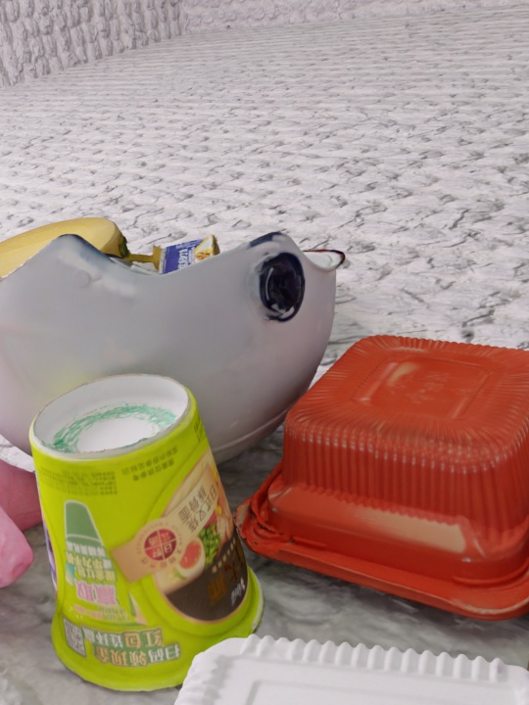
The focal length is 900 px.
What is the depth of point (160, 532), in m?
0.39
